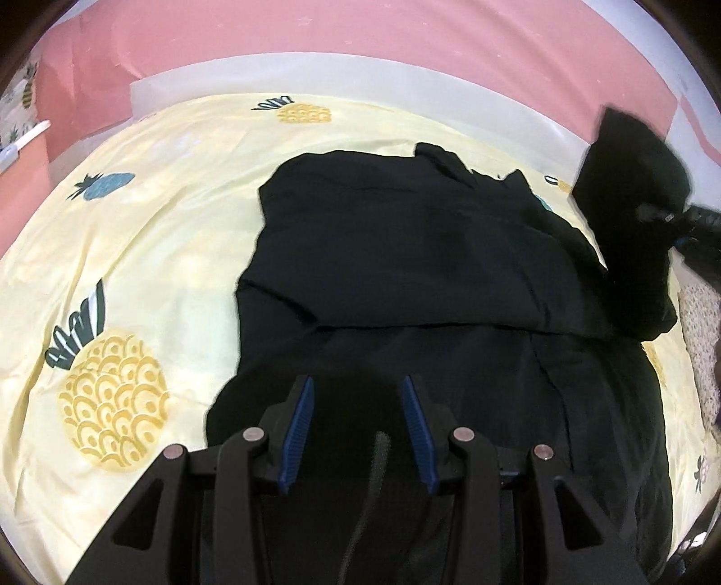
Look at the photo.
Comparing the spot at <204, 98> and the spot at <441, 231>, the more distant object is the spot at <204, 98>.
Comparing the spot at <560, 289> and the spot at <241, 498>, the more distant object is the spot at <560, 289>.
The camera sees the large black garment at <405, 251> at a depth of 8 inches.
distance from the yellow pineapple-print bed sheet at <149, 251> to the spot at <352, 317> is roughly 9 inches
distance from the spot at <560, 289> to the large black garment at <405, 251> is roughly 7 inches
The photo places the yellow pineapple-print bed sheet at <149, 251> at a depth of 9 inches.
The spot at <352, 317> sits 7 inches from the camera.
The spot at <314, 185> and the spot at <204, 98> sit about 25 inches from each other.
